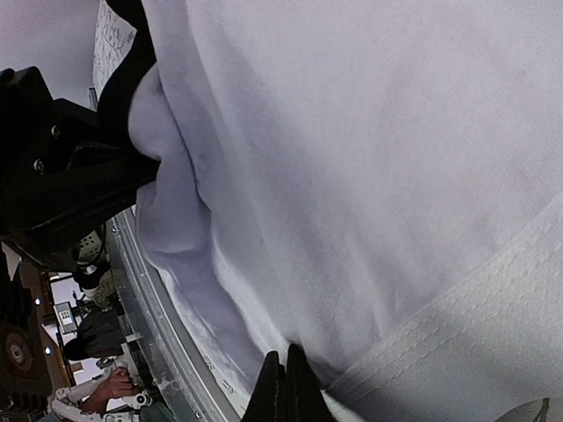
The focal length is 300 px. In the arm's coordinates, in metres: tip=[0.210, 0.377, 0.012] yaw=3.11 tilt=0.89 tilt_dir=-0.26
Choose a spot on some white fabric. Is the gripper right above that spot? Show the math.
White fabric: at (361, 153)
Going straight down, the gripper lands at: (288, 361)
Offset right in the picture: about 0.025 m
Offset up in the picture: about 0.071 m
Picture right, in the arm's axes = (cos(yaw), sin(yaw)) = (cos(3.11), sin(3.11)) = (-1.000, 0.032)
Picture up, in the arm's axes = (-sin(yaw), cos(yaw)) = (-0.032, -1.000)
Move = offset right * picture right + offset up * picture up = 0.025 * (-1.000, 0.032) + 0.071 * (-0.032, -1.000) = (-0.027, -0.070) m
New position = tip + move = (0.210, 0.377) + (-0.027, -0.070) = (0.183, 0.307) m
Distance to move = sqrt((-0.027)^2 + (-0.070)^2) = 0.075 m
Lined up (within 0.02 m)? 0.075 >= 0.02, so no
